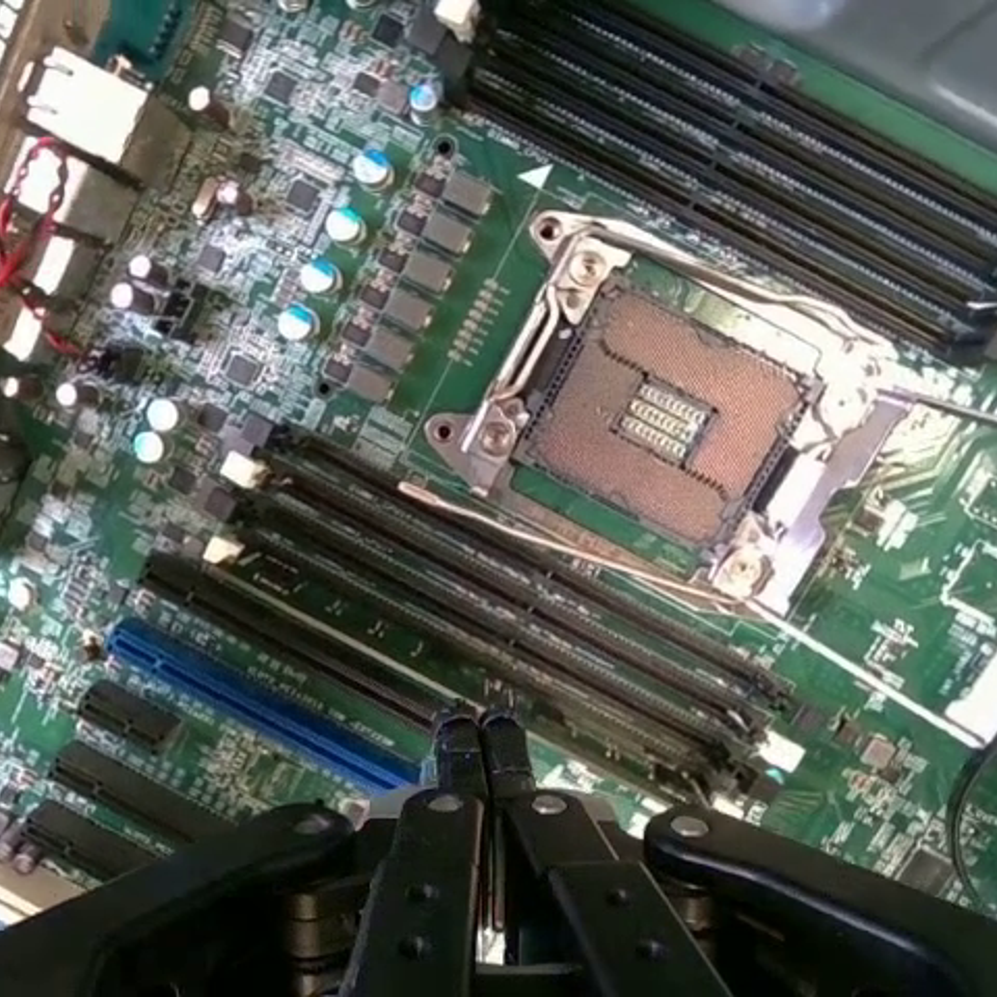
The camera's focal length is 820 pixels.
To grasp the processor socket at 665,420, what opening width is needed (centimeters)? Around 5.8cm, I'd say.
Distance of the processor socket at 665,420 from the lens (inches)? 8.0in.
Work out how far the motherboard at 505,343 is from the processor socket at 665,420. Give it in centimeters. Best guess: 4.4cm.
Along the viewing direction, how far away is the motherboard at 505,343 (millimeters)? 204mm.
